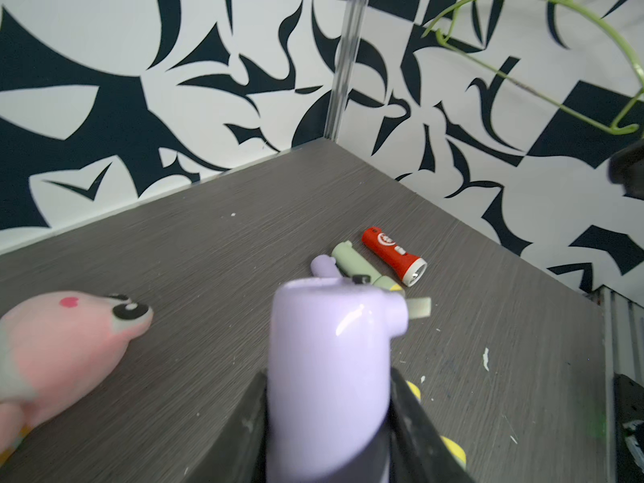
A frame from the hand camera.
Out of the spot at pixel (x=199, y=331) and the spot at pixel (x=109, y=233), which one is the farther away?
That's the spot at pixel (x=109, y=233).
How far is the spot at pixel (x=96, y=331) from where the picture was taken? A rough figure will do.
Estimated at 25 centimetres.
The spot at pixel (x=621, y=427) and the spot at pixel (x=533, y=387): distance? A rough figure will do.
That's roughly 10 centimetres.
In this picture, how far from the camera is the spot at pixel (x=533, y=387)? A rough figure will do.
The camera is 38 centimetres from the spot at pixel (x=533, y=387).
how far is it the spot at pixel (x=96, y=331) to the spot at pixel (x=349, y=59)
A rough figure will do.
Straight line: 73 centimetres.
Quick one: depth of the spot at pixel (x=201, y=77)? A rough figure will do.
Close to 46 centimetres.
